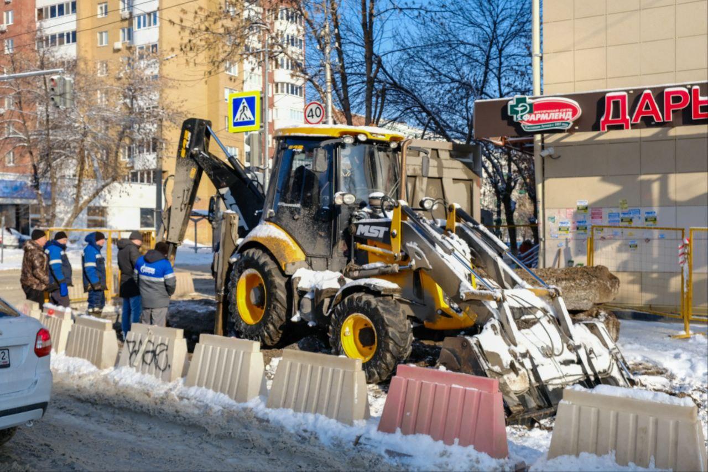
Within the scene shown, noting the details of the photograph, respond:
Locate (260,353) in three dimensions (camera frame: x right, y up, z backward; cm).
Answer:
(-96, -119, -772)

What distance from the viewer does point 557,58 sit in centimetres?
1583

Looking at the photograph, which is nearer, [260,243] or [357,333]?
[357,333]

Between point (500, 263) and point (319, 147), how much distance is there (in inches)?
107

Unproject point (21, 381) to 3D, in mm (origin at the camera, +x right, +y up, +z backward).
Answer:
(-2586, -1133, -5902)

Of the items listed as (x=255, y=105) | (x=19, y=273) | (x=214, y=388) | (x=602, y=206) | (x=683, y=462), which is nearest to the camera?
(x=683, y=462)

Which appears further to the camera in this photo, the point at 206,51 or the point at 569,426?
the point at 206,51

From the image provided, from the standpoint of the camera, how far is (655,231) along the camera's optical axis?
15.1 meters

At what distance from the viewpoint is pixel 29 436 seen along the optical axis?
6652 mm

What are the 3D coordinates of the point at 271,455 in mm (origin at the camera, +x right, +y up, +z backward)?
(-670, -1786, -6180)

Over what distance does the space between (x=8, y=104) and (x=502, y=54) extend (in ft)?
88.6

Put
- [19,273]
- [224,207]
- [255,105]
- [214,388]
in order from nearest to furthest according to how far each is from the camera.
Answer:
[214,388] → [224,207] → [255,105] → [19,273]

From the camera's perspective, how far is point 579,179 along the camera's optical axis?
15.7m

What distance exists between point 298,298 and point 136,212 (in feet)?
144

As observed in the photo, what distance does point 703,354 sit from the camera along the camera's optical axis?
11195 millimetres

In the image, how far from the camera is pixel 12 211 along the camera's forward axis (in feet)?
150

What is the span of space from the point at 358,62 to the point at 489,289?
14013mm

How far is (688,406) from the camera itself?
4906mm

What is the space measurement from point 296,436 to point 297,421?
29cm

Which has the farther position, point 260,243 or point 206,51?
point 206,51

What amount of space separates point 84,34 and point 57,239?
43.5 metres

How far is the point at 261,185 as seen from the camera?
41.6 feet

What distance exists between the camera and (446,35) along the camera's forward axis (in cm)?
2233
